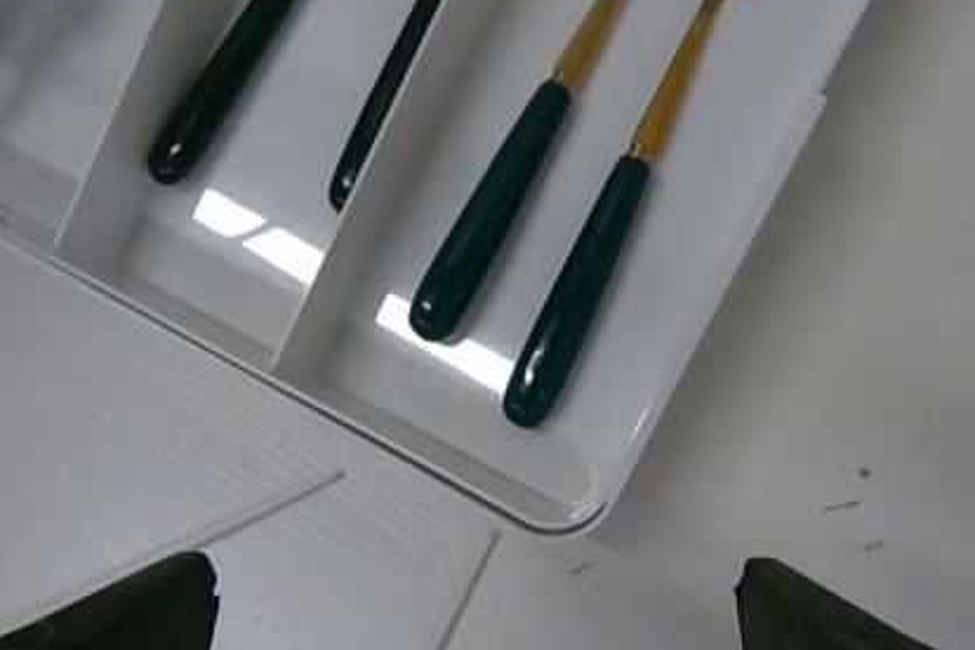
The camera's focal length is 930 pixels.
- What's the z-distance of the white plastic organiser tray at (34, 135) from the camera?
- 313 millimetres
- Is the white plastic organiser tray leftward or rightward of the gripper?
- left
